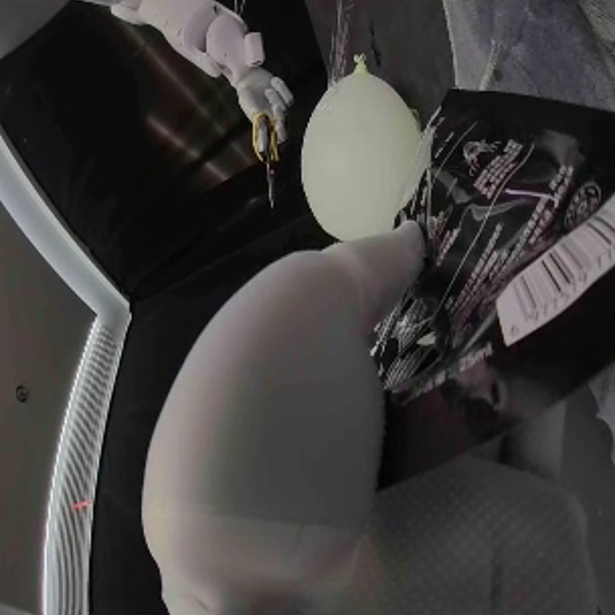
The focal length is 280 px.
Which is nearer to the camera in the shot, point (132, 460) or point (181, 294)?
point (132, 460)

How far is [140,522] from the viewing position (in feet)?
2.931

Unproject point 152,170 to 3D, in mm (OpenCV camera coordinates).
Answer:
(-825, -555, 1269)

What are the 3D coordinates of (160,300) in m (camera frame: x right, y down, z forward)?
(-0.894, -0.029, 1.568)

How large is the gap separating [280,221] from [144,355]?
0.942m

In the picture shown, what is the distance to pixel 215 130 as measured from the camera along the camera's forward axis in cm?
118.1

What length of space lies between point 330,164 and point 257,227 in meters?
1.170

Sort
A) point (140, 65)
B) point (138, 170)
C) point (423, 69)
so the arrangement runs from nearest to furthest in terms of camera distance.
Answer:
point (423, 69) < point (140, 65) < point (138, 170)

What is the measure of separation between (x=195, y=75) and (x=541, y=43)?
131.4 cm

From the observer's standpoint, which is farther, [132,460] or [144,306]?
[144,306]

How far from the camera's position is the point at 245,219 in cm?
145.3

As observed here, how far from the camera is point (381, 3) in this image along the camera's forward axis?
0.778 ft

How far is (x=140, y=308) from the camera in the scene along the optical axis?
1668 millimetres

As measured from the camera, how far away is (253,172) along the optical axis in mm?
1334

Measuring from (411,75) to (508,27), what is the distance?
17.3 cm

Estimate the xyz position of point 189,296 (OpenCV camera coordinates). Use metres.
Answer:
(-0.638, -0.044, 1.426)

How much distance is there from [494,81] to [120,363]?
1906 millimetres

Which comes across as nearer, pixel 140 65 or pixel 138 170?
pixel 140 65

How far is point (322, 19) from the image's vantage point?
0.496 m

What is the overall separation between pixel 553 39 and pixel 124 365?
188.7 cm

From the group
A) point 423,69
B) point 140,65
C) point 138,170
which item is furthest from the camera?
point 138,170

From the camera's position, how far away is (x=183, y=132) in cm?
117.1

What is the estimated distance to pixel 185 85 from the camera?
103.1 centimetres
